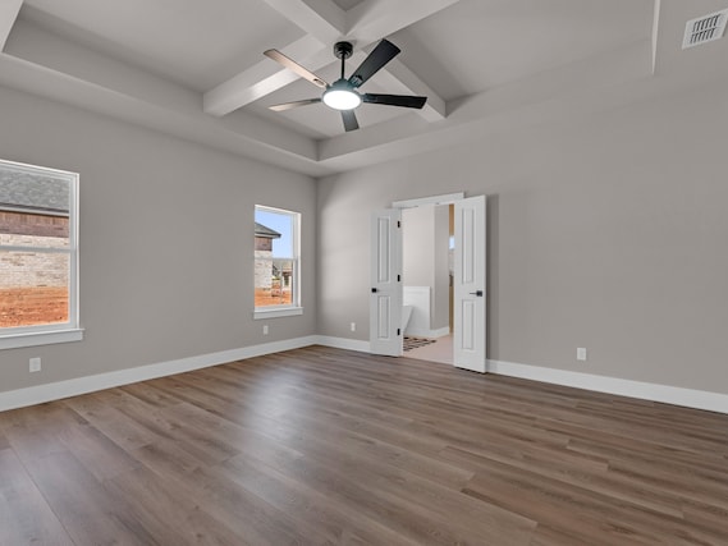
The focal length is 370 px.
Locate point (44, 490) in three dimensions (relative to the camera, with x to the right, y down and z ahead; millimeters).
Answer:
(-1794, 1218, 2010)

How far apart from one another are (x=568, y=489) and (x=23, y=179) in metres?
5.00

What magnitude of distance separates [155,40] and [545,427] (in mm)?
4538

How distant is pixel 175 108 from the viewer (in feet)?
12.5

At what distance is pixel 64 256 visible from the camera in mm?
3653

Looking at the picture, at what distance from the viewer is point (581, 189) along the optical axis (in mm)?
4140

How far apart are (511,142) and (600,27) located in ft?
4.94

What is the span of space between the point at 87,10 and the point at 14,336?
2815 mm

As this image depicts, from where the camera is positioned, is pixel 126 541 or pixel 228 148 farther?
pixel 228 148

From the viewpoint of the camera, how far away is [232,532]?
5.64ft

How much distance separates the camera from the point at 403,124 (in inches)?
185

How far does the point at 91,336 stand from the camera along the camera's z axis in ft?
12.2

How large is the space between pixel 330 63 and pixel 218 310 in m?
3.32

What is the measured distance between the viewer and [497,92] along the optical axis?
408 centimetres

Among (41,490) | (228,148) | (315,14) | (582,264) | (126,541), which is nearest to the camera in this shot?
(126,541)

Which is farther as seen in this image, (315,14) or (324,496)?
(315,14)

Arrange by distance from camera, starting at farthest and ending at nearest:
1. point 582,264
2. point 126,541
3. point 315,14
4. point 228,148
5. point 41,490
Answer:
1. point 228,148
2. point 582,264
3. point 315,14
4. point 41,490
5. point 126,541

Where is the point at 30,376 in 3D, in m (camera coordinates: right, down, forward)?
(-3.09, 0.96, 3.31)

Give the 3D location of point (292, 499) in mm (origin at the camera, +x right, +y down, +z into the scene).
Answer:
(-386, 1210, 1982)

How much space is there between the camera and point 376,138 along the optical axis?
4915 millimetres

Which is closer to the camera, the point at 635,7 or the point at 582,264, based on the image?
the point at 635,7

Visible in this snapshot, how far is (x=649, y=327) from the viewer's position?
3772 millimetres

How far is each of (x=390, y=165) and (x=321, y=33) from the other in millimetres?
2930
